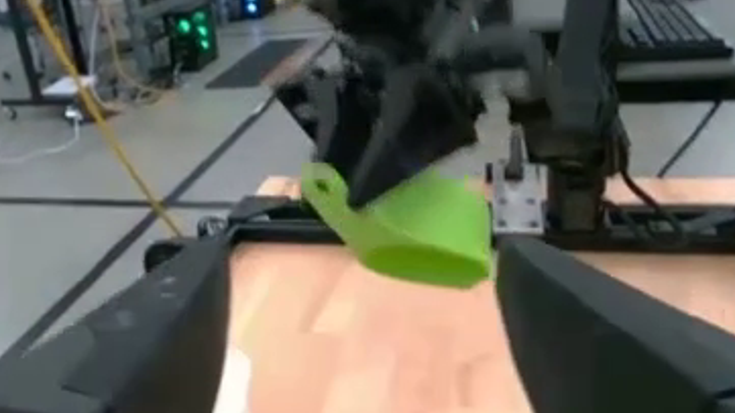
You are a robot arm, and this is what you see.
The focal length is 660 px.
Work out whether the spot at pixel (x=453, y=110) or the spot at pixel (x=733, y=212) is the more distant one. the spot at pixel (x=733, y=212)
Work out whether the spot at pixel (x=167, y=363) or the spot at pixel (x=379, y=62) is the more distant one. the spot at pixel (x=379, y=62)
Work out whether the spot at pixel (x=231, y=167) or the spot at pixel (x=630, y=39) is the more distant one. the spot at pixel (x=231, y=167)
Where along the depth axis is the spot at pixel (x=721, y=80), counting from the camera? about 969 mm
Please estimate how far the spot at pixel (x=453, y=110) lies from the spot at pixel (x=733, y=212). about 428 mm
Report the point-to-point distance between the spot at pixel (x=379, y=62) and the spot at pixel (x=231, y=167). about 2945 mm
